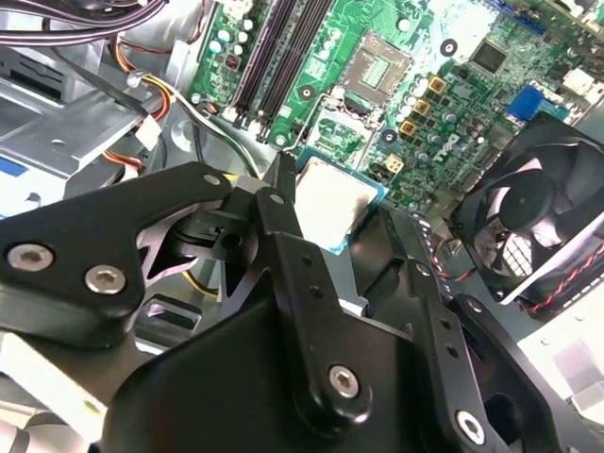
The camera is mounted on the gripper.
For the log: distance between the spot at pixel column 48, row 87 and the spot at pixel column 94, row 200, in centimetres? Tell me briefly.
Roughly 27.6 cm.
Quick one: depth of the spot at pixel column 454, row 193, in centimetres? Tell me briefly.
Somewhere near 32.8 cm.
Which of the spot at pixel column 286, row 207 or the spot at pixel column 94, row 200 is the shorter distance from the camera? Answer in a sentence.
I'd say the spot at pixel column 94, row 200.
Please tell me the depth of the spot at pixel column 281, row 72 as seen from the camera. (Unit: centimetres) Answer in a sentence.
The camera is 27.1 cm from the spot at pixel column 281, row 72.
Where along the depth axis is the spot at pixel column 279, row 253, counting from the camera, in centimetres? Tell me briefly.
Roughly 8.8 cm.
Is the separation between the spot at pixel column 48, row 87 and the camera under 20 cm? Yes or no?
no
